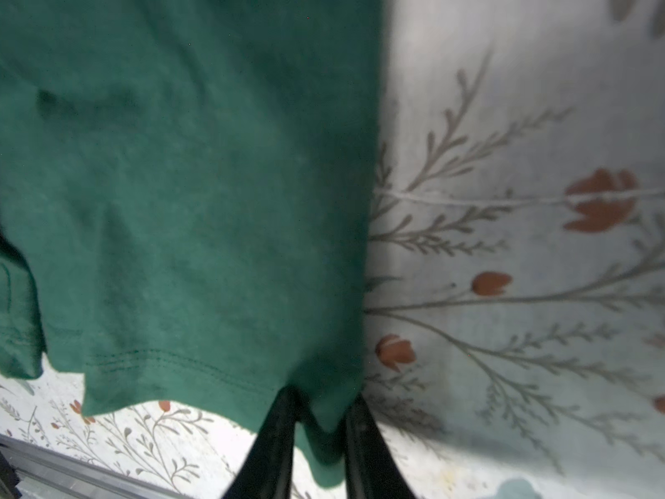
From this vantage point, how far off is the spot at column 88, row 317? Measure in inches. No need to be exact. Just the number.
4
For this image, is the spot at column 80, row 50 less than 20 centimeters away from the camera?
yep
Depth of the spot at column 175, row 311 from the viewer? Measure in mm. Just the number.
94
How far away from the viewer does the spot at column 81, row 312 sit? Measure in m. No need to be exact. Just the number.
0.11
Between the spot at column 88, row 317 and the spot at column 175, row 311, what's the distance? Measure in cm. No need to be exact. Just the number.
4
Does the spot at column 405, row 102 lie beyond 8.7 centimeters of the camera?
nope
